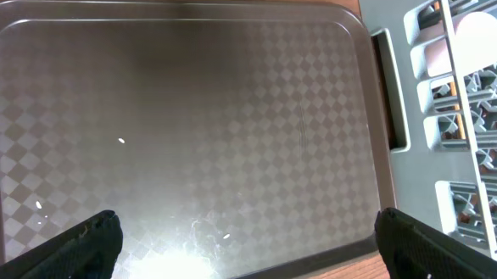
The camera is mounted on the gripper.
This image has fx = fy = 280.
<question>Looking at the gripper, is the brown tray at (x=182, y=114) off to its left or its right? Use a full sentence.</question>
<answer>To center on the brown tray at (x=182, y=114), the arm must translate left.</answer>
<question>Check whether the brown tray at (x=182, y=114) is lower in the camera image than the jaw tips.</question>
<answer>No.</answer>
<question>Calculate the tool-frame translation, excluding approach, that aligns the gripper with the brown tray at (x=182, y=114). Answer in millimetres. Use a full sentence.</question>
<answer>The in-plane displacement from the gripper axis to the brown tray at (x=182, y=114) amounts to 64 mm left and 40 mm down.</answer>
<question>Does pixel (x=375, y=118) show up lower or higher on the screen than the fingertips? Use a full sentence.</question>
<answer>Pixel (x=375, y=118) is higher in the frame.</answer>
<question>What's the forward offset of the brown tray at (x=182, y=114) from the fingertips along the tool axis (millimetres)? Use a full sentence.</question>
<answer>Along the tool axis, the brown tray at (x=182, y=114) sits beyond the tool tip by 184 mm.</answer>
